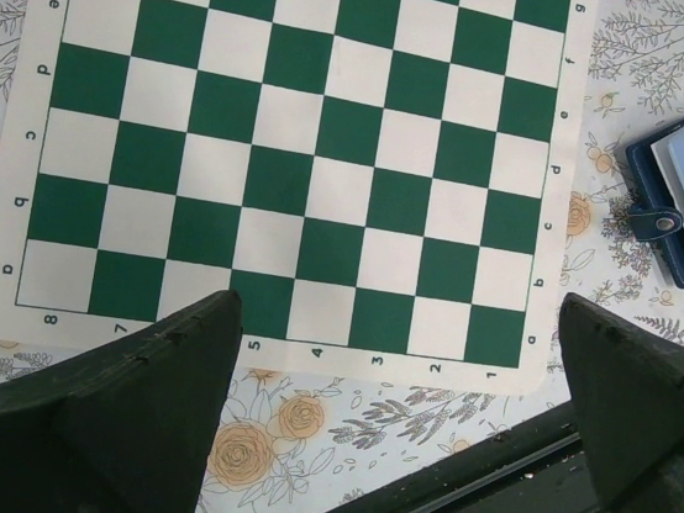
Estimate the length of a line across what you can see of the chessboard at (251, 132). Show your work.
Real size ~ 33.3 cm
Edge pixels: (9, 106), (570, 167)
Apparent size = sqrt((570 - 9)**2 + (167 - 106)**2) = 564 px
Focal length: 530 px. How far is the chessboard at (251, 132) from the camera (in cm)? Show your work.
Depth = focal length * real size / apparent size = 530 * 33.3 / 564 = 31.3 cm
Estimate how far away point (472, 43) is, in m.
0.34
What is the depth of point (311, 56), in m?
0.32
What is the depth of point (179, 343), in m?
0.11
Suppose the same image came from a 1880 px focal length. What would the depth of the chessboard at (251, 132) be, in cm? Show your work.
Depth = focal length * real size / apparent size = 1880 * 33.3 / 564 = 111.0 cm
